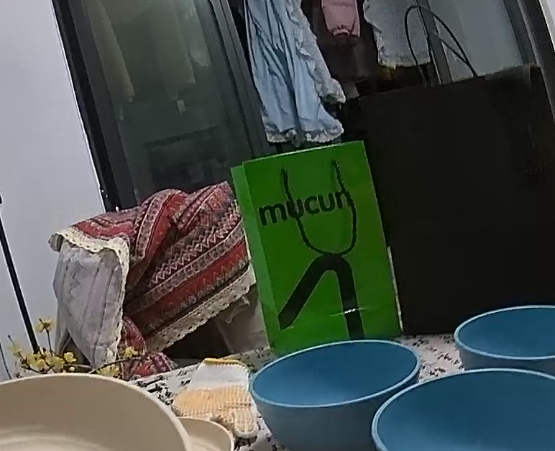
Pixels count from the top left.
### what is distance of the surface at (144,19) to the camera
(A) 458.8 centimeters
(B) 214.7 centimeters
(B) 214.7 centimeters

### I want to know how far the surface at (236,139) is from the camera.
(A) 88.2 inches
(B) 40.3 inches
(A) 88.2 inches

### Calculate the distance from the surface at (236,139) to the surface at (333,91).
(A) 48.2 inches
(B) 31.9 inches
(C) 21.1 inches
(B) 31.9 inches

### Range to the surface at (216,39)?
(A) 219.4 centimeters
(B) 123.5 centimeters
(A) 219.4 centimeters

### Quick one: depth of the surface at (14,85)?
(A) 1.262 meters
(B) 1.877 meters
(B) 1.877 meters

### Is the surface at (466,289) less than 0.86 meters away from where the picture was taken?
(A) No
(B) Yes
(B) Yes

